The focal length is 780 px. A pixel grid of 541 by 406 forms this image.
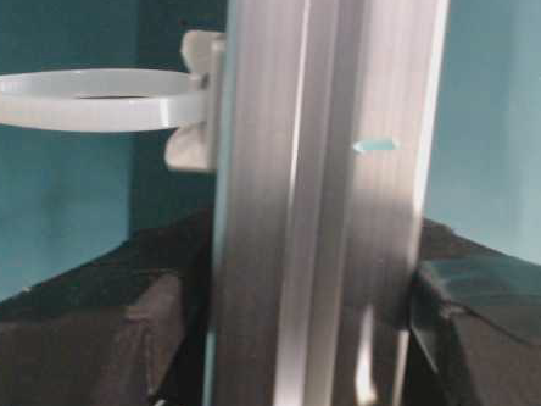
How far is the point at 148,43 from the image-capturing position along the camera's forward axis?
15.6cm

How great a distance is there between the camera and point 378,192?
0.359ft

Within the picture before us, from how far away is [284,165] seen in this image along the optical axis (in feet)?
0.356

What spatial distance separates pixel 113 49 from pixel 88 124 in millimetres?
41

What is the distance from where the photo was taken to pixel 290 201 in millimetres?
109

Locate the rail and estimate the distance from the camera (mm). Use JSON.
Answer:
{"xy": [325, 142], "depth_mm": 109}

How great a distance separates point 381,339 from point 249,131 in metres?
0.036

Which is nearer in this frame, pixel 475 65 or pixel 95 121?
pixel 95 121

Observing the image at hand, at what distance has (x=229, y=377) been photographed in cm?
11.3

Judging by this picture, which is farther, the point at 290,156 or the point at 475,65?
the point at 475,65

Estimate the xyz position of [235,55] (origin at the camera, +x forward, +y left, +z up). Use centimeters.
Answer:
(10.7, 0.5, 2.0)

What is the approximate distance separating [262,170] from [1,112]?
46 millimetres

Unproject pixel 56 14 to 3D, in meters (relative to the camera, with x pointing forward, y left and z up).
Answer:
(0.155, 0.043, 0.038)

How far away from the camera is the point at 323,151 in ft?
0.357

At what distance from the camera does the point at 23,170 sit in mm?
165

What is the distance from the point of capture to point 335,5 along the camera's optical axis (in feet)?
0.346

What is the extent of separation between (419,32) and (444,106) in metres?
0.056
